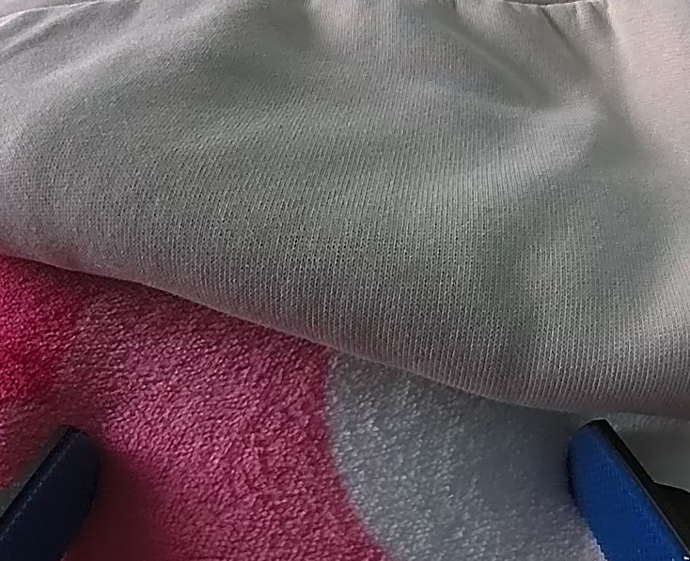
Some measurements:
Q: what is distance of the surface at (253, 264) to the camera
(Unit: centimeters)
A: about 9.1 cm
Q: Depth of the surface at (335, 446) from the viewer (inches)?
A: about 4.2 in
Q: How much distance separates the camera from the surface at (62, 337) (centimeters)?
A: about 11.8 cm
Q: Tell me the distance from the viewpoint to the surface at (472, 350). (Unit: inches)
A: about 3.4 in
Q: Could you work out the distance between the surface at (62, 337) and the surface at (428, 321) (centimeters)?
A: about 8.1 cm
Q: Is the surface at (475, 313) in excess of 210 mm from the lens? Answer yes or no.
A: no
